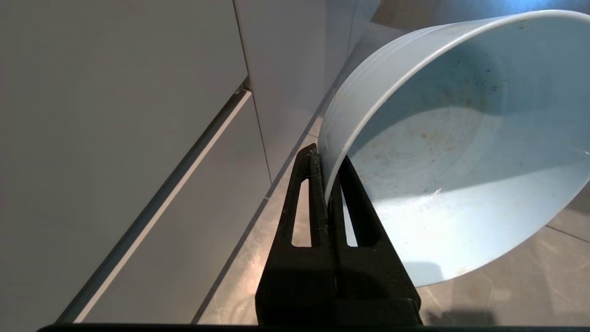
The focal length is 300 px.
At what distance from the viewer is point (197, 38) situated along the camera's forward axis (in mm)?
286

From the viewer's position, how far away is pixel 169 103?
0.285 meters

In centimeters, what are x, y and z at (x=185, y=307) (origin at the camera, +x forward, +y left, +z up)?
(49.4, 17.8, -22.5)

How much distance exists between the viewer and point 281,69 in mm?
491

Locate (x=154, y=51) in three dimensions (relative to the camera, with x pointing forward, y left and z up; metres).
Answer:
(0.245, 0.114, 0.098)

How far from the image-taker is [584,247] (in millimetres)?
710

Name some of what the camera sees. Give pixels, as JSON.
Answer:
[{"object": "pale blue dish", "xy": [456, 152]}]

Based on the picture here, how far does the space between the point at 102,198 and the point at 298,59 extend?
400 millimetres

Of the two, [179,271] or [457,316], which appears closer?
[179,271]

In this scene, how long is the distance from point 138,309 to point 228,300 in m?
0.326

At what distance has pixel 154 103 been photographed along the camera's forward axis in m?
0.268

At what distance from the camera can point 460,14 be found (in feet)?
3.679

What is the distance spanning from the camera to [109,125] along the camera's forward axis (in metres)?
0.234

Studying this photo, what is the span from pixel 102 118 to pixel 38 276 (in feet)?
0.431

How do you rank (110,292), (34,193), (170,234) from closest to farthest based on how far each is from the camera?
1. (34,193)
2. (110,292)
3. (170,234)

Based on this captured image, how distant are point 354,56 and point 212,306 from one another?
2.840 ft

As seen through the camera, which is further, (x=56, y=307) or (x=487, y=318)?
(x=487, y=318)

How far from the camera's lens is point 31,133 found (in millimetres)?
187
